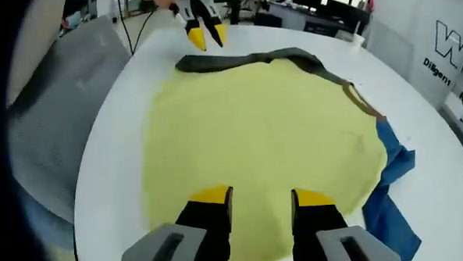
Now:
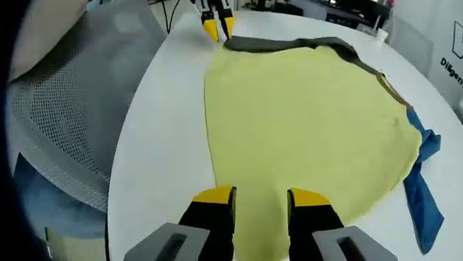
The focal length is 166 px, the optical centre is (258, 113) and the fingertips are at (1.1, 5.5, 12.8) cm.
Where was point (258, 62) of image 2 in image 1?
[215, 79]
